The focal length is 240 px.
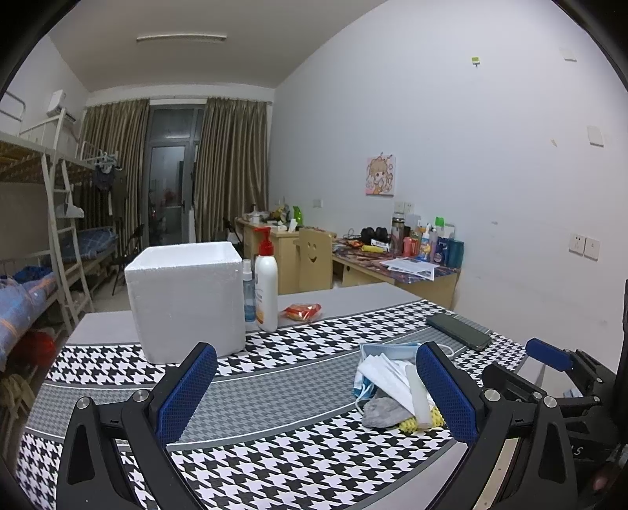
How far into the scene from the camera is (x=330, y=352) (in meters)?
0.403

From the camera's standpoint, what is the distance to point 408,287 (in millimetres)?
909

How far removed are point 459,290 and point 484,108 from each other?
1059 mm

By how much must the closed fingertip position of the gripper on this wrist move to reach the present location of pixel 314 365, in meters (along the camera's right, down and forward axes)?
(-0.002, 0.112, 0.233)

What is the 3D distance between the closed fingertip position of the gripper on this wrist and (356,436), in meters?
0.188

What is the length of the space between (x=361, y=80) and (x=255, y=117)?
236.5 cm

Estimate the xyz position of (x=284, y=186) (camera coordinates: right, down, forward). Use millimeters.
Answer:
(-426, -1180, 3147)

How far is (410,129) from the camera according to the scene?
1317 mm

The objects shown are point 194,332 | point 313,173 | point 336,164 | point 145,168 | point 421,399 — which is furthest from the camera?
point 145,168

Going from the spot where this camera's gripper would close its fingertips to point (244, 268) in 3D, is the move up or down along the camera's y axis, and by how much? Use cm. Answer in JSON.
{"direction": "up", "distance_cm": 4.3}

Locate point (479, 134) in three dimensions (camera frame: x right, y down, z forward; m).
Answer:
(0.879, -0.747, 0.921)

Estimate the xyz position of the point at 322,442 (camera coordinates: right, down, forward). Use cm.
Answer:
(0.8, 18.7, 22.0)

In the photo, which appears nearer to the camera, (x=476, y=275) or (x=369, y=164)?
(x=476, y=275)

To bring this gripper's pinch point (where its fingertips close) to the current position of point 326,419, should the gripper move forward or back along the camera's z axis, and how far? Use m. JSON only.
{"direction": "forward", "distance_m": 0.125}

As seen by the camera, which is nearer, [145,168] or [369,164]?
[369,164]

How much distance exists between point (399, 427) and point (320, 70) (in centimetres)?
319.1

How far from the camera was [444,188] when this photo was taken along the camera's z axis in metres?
1.192

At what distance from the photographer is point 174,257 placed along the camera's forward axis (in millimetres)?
387

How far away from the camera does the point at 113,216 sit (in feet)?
7.723

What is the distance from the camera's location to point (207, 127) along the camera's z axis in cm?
298.4

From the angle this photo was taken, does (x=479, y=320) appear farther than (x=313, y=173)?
No

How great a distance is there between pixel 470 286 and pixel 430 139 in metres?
0.913

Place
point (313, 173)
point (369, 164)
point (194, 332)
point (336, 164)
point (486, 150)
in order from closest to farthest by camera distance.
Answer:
point (194, 332)
point (486, 150)
point (369, 164)
point (336, 164)
point (313, 173)

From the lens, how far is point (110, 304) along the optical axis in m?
1.839

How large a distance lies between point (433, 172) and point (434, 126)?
12.02 inches

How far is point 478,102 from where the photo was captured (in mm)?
854

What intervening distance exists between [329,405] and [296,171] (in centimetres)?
293.8
